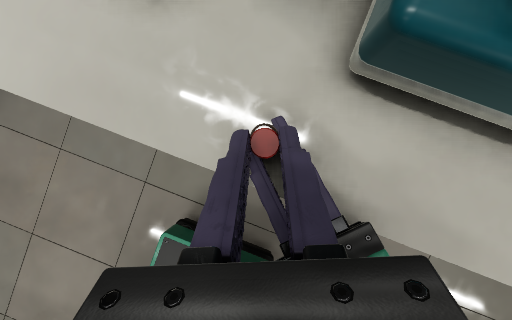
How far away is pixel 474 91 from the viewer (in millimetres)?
174

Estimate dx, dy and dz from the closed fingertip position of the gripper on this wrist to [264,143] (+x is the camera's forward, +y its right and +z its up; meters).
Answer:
(-0.008, -0.001, -0.003)

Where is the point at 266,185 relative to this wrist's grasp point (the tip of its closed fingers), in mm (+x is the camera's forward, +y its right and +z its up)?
(42, 3, -35)

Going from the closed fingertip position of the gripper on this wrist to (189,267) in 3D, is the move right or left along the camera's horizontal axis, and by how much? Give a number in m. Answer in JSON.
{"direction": "left", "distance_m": 0.023}

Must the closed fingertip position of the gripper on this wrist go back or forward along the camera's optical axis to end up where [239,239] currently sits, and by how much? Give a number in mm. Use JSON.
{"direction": "back", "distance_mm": 73}

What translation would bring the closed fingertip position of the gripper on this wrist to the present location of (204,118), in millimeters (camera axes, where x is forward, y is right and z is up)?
(80, -57, 27)

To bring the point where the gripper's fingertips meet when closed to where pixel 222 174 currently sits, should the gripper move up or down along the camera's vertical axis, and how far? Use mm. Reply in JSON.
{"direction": "down", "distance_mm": 21}

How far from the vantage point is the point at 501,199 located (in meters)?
0.234

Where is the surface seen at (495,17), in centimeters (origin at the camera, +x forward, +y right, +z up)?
(13.1, 12.5, 7.4)

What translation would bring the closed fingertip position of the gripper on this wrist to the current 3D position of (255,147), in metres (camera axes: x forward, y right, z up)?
(-0.007, -0.006, -0.006)

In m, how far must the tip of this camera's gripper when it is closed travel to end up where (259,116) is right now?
0.082

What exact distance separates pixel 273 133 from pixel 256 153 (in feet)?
0.055

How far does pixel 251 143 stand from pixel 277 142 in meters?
0.017

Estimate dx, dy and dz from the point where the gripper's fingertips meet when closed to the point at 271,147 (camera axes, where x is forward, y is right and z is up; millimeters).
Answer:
(-8, 4, -6)

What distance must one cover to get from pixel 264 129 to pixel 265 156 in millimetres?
17

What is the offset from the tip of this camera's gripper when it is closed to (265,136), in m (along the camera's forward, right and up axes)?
(-0.008, 0.000, 0.001)

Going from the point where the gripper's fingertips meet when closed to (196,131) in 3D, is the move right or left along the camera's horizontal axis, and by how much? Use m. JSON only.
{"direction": "left", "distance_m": 0.065}

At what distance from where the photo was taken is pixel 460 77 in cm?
16.3

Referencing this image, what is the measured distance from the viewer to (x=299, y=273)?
0.191 feet

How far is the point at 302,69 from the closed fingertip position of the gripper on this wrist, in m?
0.110
